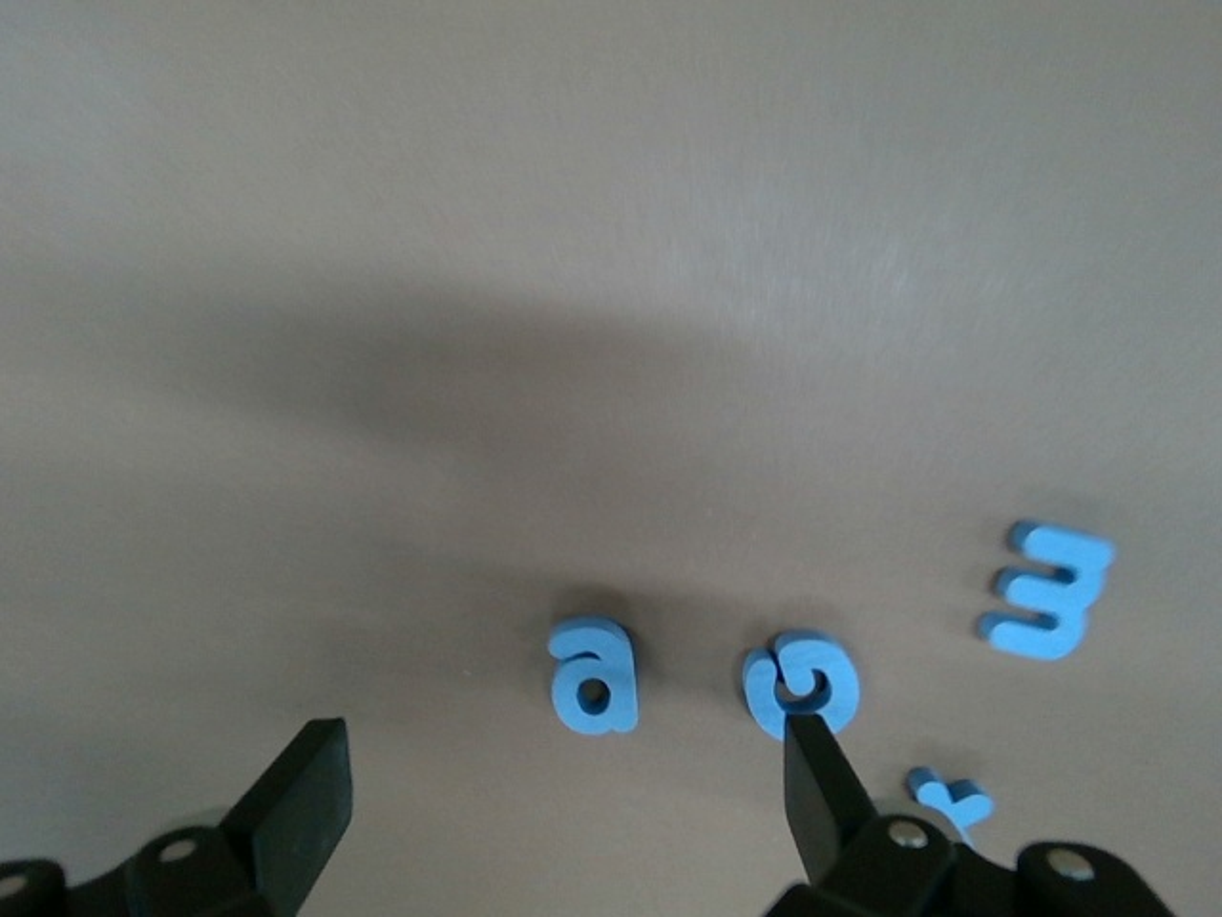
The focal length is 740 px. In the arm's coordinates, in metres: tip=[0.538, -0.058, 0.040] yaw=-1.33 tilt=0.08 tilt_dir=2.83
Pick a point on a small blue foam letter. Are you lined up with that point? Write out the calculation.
Small blue foam letter: pixel (596, 673)
Spot straight below the gripper: (581, 649)
Gap right in the picture ≈ 0.004 m
Gap up in the picture ≈ -0.007 m
Picture right, in the arm's axes = (cos(yaw), sin(yaw)) = (cos(-1.33), sin(-1.33)) = (0.238, -0.971)
Picture up, in the arm's axes = (-sin(yaw), cos(yaw)) = (0.971, 0.238)
Move = gap right × picture right + gap up × picture up = 0.004 × (0.238, -0.971) + (-0.007) × (0.971, 0.238) = (-0.006, -0.006) m
Target = tip + move = (0.538, -0.058) + (-0.006, -0.006) = (0.532, -0.064) m
Length of the move = √((-0.006)² + (-0.006)²) = 0.008 m
Lined up (within 0.02 m)? 0.008 < 0.02, so yes
